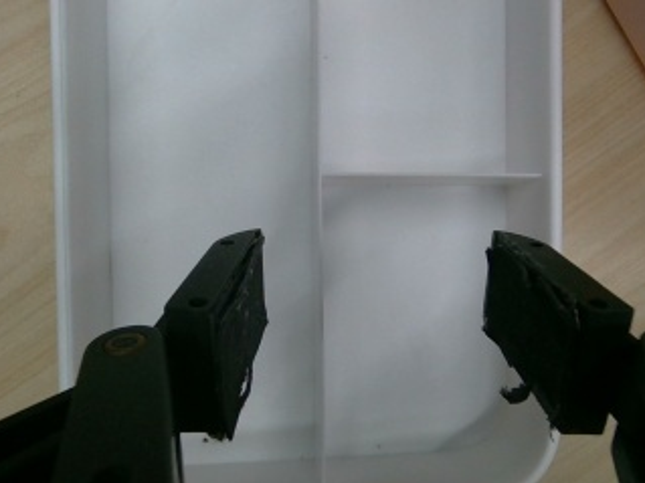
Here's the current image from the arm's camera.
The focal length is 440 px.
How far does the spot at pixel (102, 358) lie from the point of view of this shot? 65mm
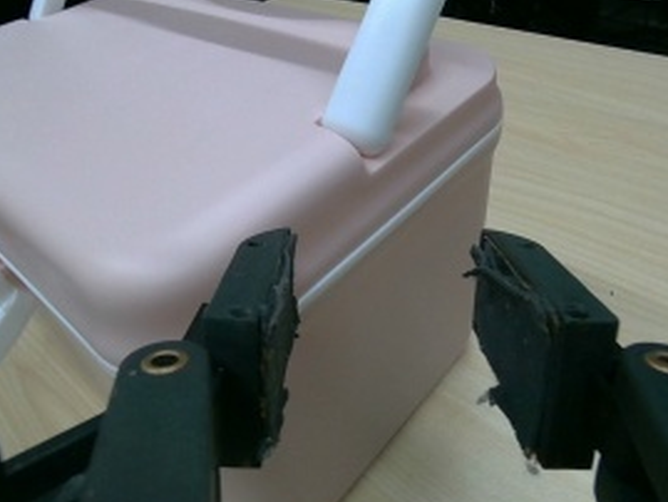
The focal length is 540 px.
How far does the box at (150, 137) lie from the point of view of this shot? 152mm
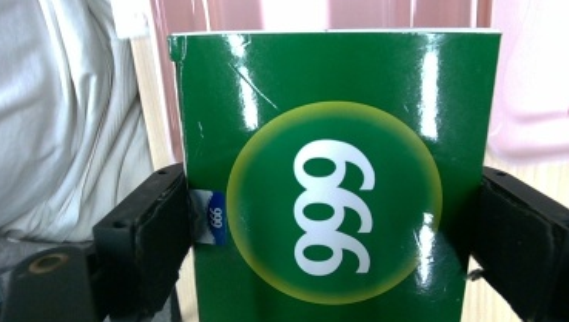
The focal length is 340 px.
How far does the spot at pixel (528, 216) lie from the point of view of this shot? 66mm
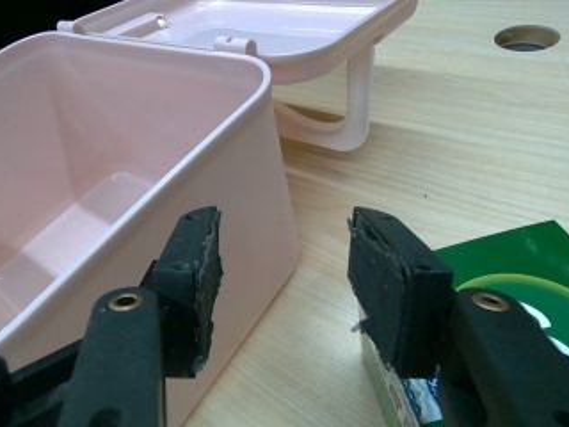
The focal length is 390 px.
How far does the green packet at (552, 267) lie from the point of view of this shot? 136mm
